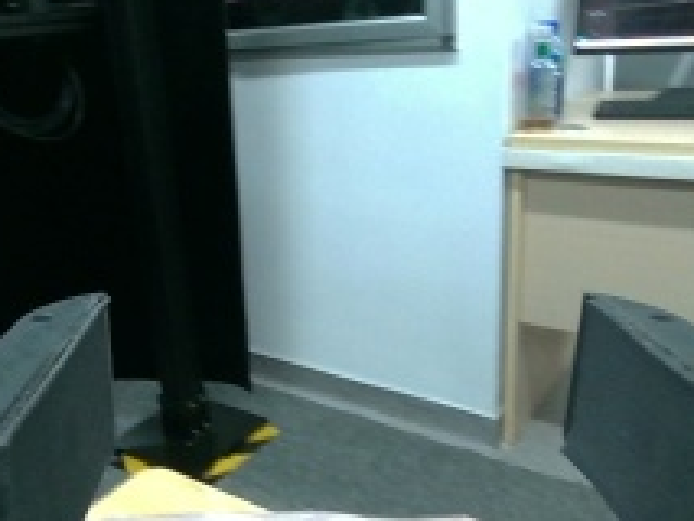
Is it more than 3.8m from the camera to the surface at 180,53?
No
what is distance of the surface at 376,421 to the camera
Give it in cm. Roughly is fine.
184cm
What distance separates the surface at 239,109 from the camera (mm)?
1797mm
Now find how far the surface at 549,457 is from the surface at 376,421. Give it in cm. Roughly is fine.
43cm
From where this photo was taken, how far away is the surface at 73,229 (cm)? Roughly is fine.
161cm
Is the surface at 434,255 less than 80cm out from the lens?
No
